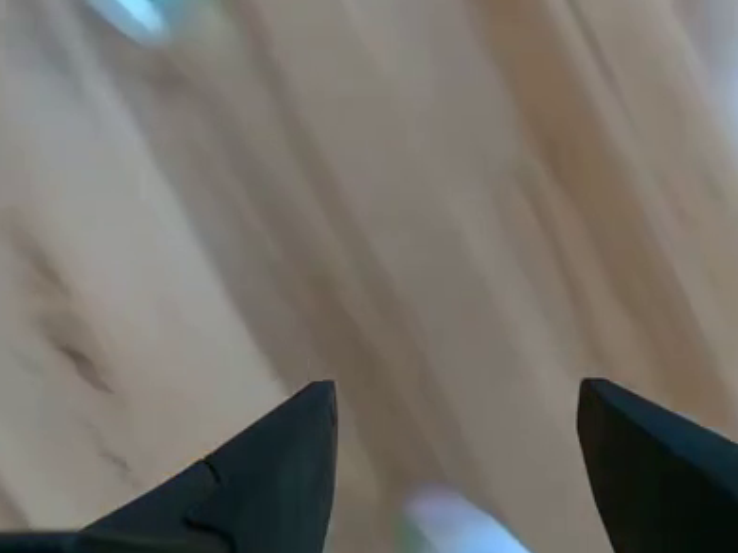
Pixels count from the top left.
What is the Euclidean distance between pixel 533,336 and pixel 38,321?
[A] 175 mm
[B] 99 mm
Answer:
A
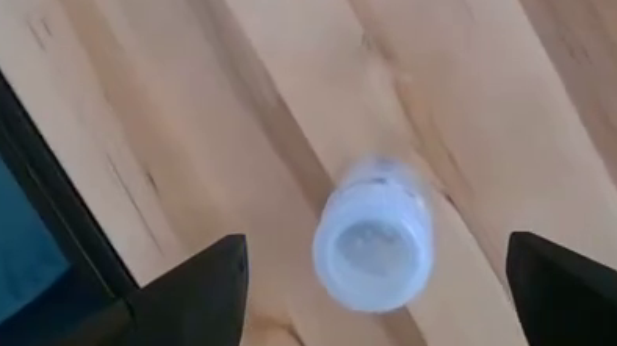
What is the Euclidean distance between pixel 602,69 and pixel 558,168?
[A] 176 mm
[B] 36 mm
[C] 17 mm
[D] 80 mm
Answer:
B
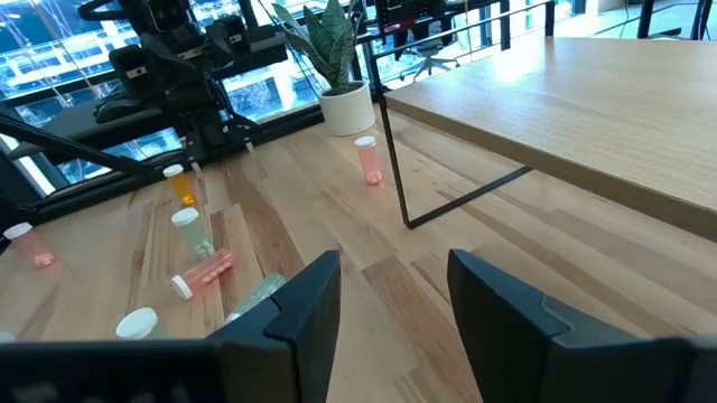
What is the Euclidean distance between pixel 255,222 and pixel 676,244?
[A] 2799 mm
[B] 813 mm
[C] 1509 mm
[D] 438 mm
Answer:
D
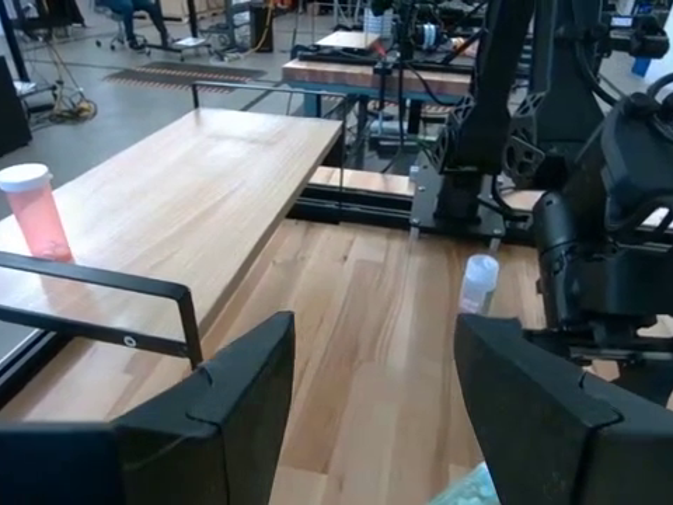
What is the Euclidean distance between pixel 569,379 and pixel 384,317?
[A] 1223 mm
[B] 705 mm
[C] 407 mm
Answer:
C
